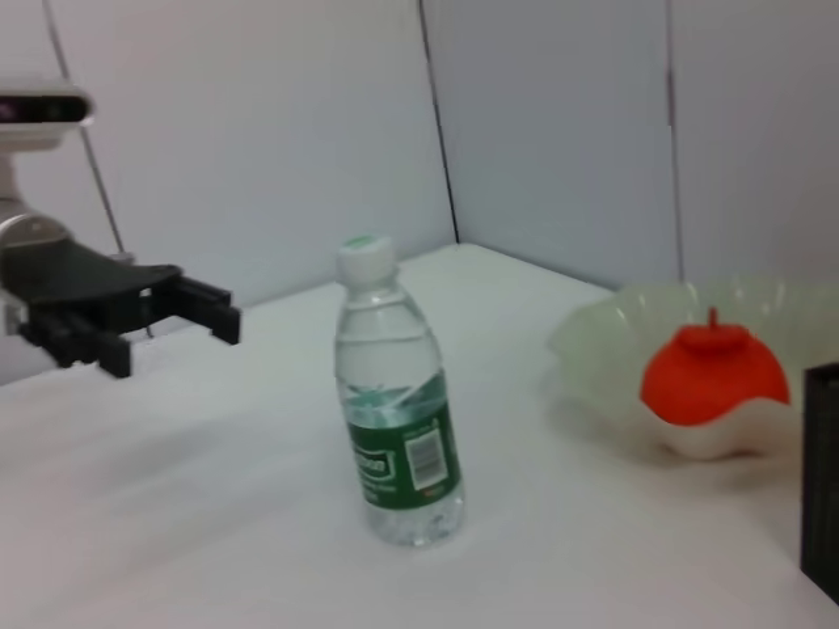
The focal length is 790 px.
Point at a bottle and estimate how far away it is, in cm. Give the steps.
Pixel: (395, 408)
Edges: (339, 401), (445, 382)
Apparent size = sqrt((445 - 339)^2 + (401 - 382)^2) = 108 px
Physical size: about 5.9 cm
Depth = focal length * physical size / apparent size = 790 * 5.9 / 108 = 43.2 cm
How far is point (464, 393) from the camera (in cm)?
63.3
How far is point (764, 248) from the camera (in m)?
0.615
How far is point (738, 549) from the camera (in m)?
0.413
